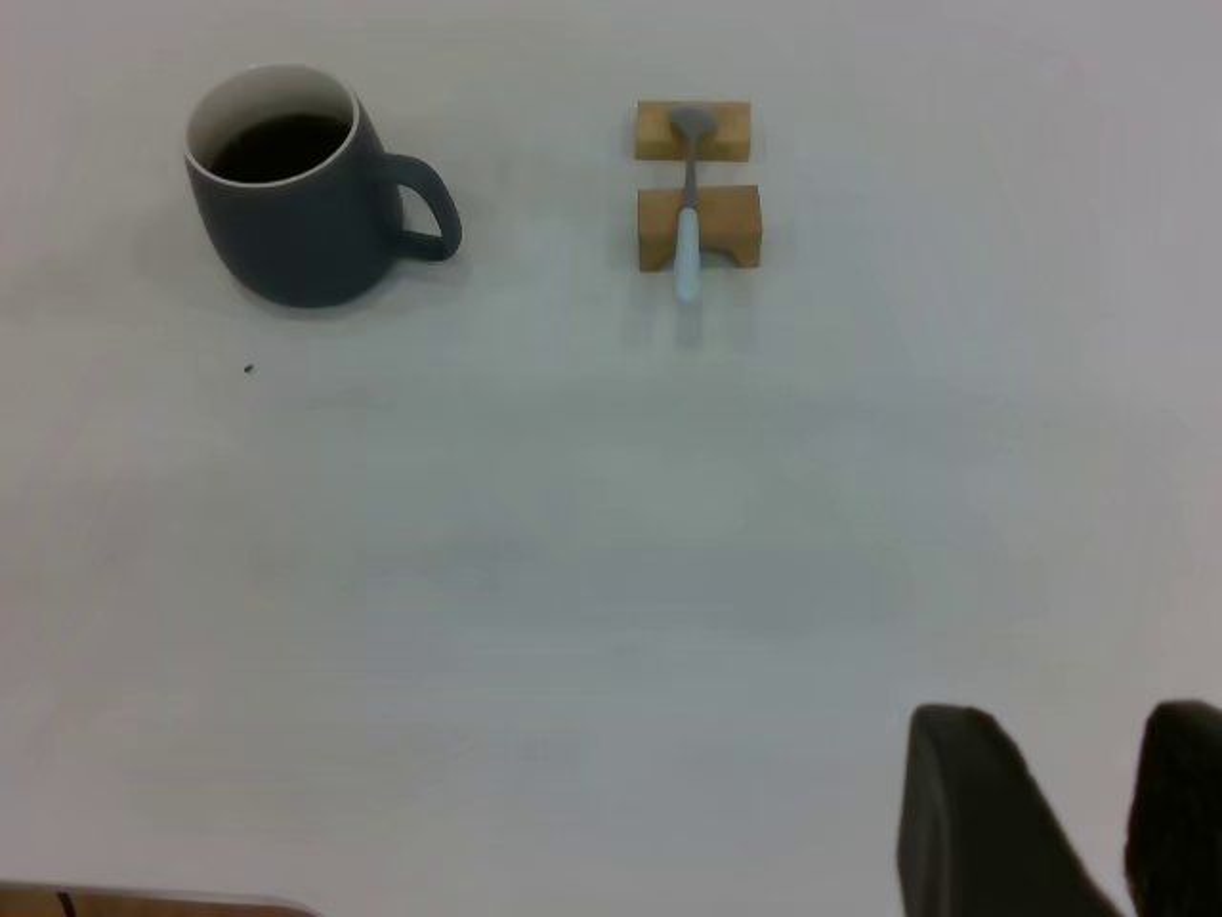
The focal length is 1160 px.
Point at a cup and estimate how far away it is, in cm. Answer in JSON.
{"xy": [294, 180], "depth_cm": 51.2}
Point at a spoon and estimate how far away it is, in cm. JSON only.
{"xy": [694, 123], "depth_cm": 60.9}
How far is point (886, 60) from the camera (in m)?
0.659
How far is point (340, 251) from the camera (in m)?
0.555
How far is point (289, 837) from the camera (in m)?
0.451
